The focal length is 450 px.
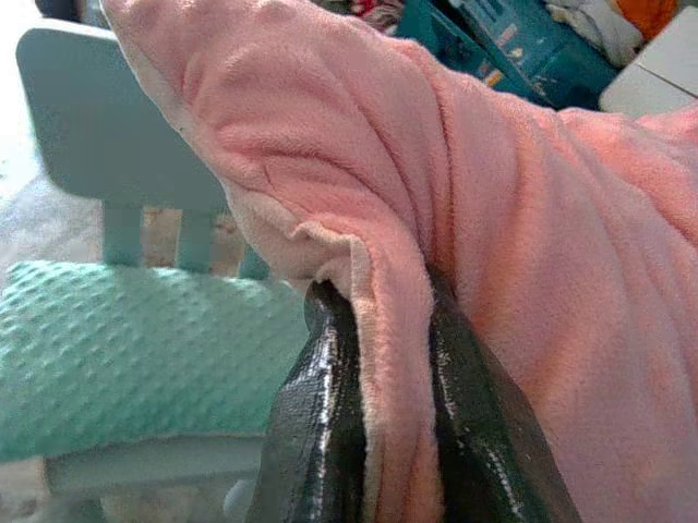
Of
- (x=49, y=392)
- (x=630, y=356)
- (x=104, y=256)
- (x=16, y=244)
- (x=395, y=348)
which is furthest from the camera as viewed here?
(x=16, y=244)

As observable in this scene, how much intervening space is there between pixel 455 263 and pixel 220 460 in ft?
1.562

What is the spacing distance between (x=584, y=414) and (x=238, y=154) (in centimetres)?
8.8

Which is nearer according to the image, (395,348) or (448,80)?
(395,348)

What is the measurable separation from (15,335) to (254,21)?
1.546 ft

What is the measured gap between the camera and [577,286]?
9.7 cm

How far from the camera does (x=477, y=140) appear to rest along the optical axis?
0.107m

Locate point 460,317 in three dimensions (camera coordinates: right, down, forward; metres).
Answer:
(0.017, 0.009, 0.072)

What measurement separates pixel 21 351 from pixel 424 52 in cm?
48.0

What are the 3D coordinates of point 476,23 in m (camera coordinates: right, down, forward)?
(0.245, -0.489, 0.890)

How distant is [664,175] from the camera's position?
143 mm

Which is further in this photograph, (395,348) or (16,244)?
(16,244)

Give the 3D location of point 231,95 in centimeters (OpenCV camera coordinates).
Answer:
(-2.8, -3.8, 9.9)

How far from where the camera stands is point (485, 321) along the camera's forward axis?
93 millimetres

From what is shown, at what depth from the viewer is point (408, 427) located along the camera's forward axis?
0.058 metres

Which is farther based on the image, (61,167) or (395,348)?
(61,167)

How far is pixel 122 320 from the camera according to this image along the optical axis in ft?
1.527

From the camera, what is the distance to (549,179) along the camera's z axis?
10.8 centimetres

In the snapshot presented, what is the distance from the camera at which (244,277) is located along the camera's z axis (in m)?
0.579

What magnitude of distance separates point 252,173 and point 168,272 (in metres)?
0.494

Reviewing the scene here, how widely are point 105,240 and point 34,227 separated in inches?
20.67

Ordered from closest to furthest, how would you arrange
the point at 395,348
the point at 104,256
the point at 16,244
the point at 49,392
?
the point at 395,348 < the point at 49,392 < the point at 104,256 < the point at 16,244

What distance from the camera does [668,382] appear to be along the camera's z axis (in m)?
0.099
